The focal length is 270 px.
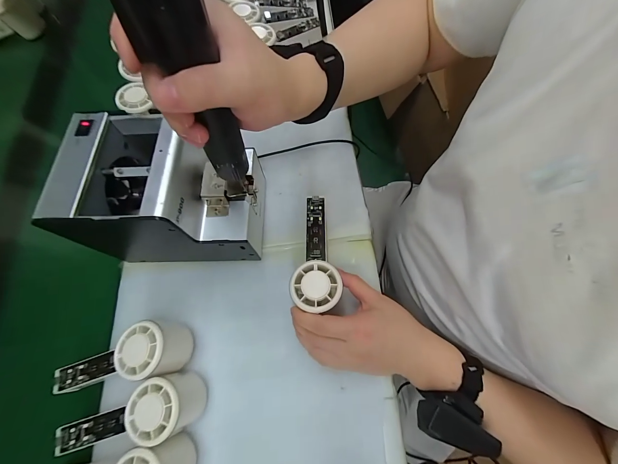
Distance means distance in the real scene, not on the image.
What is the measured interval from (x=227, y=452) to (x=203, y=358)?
3.96 inches

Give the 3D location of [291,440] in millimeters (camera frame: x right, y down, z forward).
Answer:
(-19, 227, 294)

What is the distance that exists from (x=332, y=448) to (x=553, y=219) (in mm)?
301

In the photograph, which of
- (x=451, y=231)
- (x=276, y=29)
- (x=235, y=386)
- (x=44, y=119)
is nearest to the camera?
(x=451, y=231)

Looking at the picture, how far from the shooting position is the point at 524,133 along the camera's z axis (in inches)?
7.88

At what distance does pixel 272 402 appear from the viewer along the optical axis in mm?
314

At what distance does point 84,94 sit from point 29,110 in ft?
0.60

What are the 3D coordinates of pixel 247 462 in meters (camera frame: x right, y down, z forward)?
(-0.064, 0.240, 0.281)

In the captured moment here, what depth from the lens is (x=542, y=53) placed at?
0.599ft

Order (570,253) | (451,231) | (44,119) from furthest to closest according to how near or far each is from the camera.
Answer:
1. (44,119)
2. (451,231)
3. (570,253)

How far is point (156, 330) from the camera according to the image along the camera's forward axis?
286 mm

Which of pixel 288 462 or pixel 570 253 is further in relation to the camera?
pixel 288 462

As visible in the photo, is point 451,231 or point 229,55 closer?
point 229,55

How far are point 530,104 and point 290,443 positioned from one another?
0.38 metres

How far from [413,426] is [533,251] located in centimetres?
38.0

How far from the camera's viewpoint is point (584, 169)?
172mm

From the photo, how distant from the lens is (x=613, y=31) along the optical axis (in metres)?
0.15

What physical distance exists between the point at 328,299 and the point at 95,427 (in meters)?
0.28

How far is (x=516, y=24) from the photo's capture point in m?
0.20

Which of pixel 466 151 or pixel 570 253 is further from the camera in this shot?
pixel 466 151

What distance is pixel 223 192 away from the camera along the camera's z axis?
288mm

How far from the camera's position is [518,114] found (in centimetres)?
20.2

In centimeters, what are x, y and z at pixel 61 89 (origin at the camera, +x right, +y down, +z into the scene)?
(-89.0, -51.0, 97.0)
